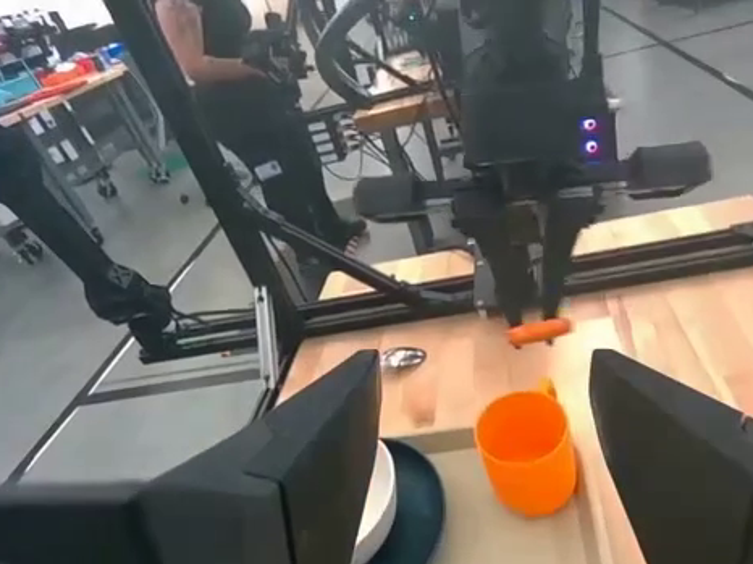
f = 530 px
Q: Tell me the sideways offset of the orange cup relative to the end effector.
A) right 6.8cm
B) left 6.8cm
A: A) right 6.8cm
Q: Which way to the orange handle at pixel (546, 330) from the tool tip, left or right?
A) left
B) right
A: B) right
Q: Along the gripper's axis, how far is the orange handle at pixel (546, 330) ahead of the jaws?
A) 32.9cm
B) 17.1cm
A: B) 17.1cm
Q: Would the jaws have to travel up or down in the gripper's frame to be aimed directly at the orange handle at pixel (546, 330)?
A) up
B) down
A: B) down
